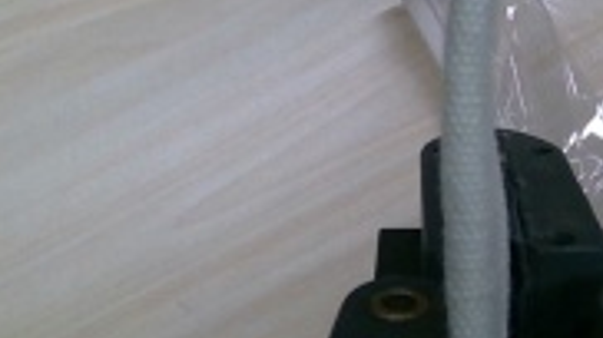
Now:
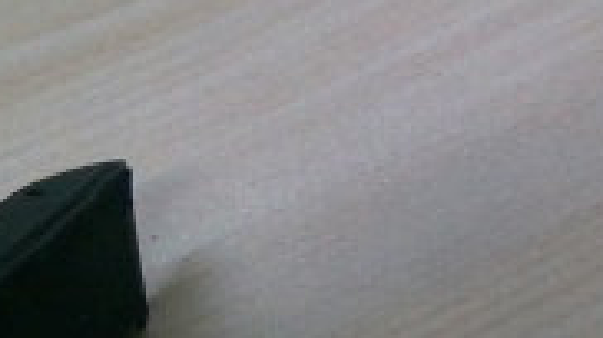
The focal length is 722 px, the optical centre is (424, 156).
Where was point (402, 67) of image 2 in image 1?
out of view
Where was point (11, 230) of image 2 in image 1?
on the gripper
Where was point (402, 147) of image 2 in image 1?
out of view
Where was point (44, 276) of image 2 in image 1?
on the gripper
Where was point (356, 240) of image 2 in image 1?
out of view
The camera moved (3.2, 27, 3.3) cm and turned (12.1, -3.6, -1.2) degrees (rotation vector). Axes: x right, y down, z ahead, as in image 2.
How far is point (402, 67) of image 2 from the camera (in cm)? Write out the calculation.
Match in image 1: out of view, so can't triangulate
Estimated depth ≈ 11.8 cm
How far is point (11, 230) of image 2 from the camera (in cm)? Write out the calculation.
Match in image 1: it moves with the camera, so can't triangulate
Estimated depth ≈ 6.8 cm
